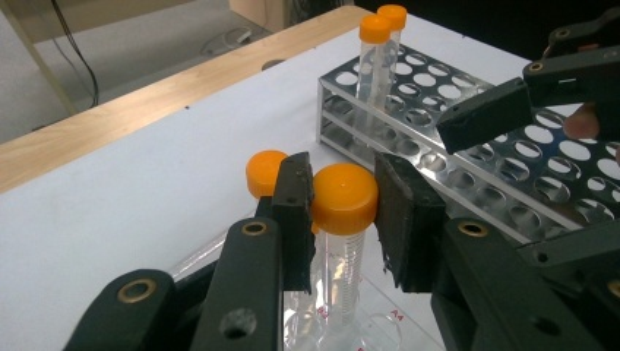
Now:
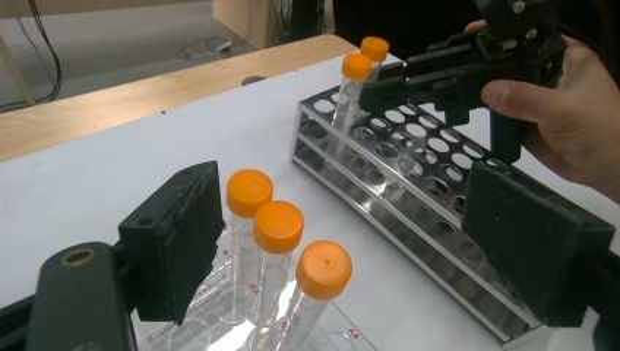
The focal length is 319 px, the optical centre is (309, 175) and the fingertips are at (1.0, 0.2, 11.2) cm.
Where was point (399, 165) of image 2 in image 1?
[434, 132]
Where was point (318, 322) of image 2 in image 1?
[358, 304]
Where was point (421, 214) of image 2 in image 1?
[464, 182]
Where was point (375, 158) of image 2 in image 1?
[407, 128]
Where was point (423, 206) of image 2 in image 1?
[465, 174]
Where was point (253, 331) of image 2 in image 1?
[295, 316]
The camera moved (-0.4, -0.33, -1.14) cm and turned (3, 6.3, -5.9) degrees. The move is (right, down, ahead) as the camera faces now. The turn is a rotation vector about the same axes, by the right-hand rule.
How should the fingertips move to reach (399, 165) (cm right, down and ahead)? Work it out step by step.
In image 1: (434, 132)
Lens distortion: small
With the camera's turn undone = (434, 132) rotated by (-3, -6.3, 5.9) degrees = (397, 161)
Shift in y = 161 - 165 = -4 px, too small to triangulate
Depth by eye ≈ 24.3 cm
Right of the camera = (x - centre x) * depth / focal length = (399 - 309) * 24.3 / 319 = 6.9 cm
Down from the camera = (y - centre y) * depth / focal length = (165 - 175) * 24.3 / 319 = -0.8 cm
Offset = (right, down, depth) - fingertips = (6.9, -0.8, 24.3) - (1.0, 0.2, 11.2) = (5.9, -1.0, 13.1) cm
Is that point where the fingertips would close? no
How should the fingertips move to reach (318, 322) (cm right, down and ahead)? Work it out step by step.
In image 1: (358, 304)
Lens distortion: small
With the camera's turn undone = (358, 304) rotated by (-3, -6.3, 5.9) degrees = (309, 325)
Shift in x = 309 - 318 = -9 px, too small to triangulate
Depth by eye ≈ 15.7 cm
Right of the camera = (x - centre x) * depth / focal length = (318 - 309) * 15.7 / 319 = 0.4 cm
Down from the camera = (y - centre y) * depth / focal length = (322 - 175) * 15.7 / 319 = 7.2 cm
Offset = (right, down, depth) - fingertips = (0.4, 7.2, 15.7) - (1.0, 0.2, 11.2) = (-0.6, 7.0, 4.5) cm
Is that point where the fingertips would close? no
